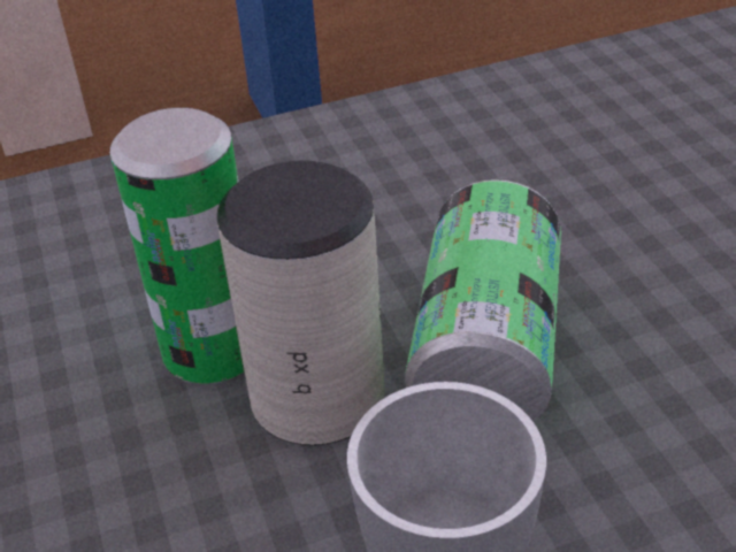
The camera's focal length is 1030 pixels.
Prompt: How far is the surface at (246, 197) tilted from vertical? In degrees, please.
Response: 90

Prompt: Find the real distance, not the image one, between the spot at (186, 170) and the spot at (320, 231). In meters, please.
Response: 0.07

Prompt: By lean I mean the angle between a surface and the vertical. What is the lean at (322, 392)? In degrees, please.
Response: 0

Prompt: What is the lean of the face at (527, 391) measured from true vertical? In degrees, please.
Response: 0

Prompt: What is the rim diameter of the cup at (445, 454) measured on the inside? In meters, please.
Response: 0.07

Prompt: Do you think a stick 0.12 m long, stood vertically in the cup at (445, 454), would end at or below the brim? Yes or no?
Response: No.

